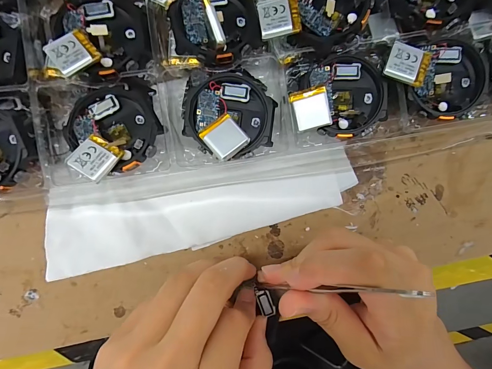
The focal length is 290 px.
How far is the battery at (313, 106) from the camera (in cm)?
17.3
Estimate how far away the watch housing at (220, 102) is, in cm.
17.7
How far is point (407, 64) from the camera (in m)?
0.17
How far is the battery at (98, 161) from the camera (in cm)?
16.4
